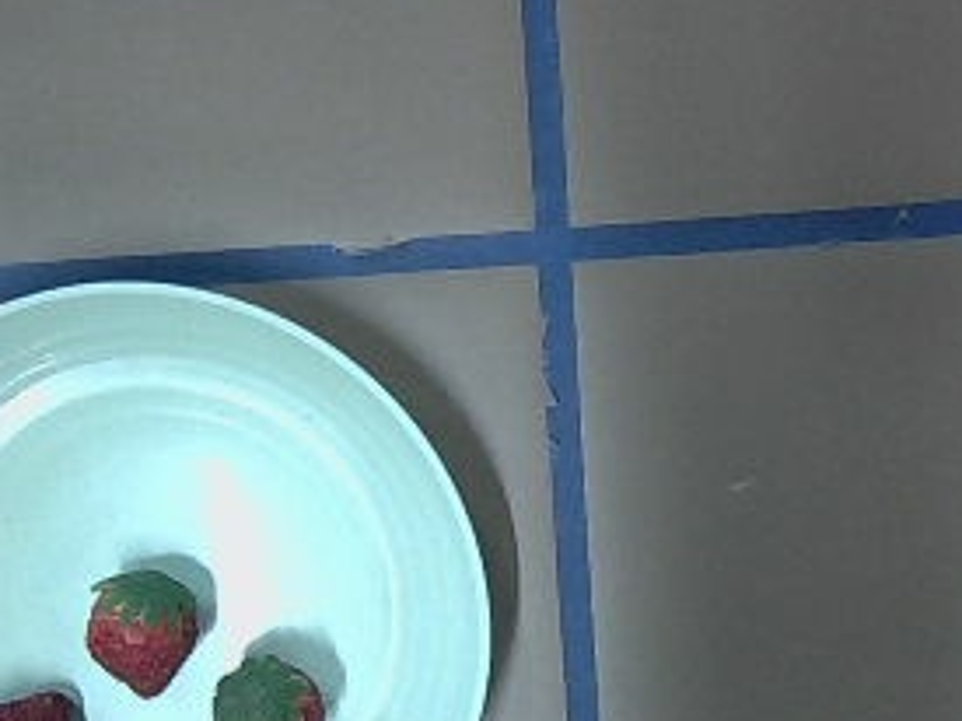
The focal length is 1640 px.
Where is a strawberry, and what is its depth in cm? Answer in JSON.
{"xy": [145, 621], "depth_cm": 45.8}
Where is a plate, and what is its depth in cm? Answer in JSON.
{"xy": [82, 435], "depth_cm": 48.2}
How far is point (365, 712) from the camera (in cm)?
49.5
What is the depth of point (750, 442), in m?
0.483
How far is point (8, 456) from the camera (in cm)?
48.2
